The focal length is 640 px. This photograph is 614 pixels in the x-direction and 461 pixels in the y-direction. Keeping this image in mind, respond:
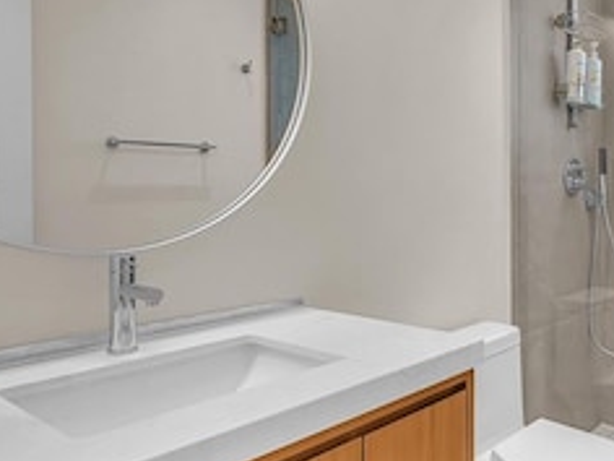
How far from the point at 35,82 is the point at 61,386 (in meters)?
0.52

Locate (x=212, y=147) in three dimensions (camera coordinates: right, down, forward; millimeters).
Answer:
(-177, -183, 1475)

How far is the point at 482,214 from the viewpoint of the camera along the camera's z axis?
7.00 ft

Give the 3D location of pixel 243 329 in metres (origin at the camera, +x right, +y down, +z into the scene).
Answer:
(-0.11, 0.20, 1.44)

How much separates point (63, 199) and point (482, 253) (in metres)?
1.31

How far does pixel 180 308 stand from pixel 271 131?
433 millimetres

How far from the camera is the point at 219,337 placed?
1387 millimetres

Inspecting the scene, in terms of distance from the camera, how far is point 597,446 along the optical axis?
1.70 metres

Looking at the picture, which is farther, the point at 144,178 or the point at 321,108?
the point at 321,108

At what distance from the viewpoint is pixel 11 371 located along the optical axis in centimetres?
125

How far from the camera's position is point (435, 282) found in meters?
1.96

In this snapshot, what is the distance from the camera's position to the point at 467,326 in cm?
205

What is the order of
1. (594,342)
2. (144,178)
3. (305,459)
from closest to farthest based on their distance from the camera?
(305,459) → (144,178) → (594,342)

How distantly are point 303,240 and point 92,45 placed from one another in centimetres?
61

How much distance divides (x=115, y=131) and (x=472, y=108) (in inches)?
46.0

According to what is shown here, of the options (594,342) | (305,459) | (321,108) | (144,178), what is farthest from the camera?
(594,342)

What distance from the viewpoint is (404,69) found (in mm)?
1846

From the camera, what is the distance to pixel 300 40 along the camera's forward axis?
159cm

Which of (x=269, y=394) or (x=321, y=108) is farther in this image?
(x=321, y=108)

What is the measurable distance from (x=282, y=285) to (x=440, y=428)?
0.58 m

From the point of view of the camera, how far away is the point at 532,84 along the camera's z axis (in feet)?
7.17

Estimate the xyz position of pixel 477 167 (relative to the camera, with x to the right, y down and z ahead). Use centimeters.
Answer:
(59, -21, 211)
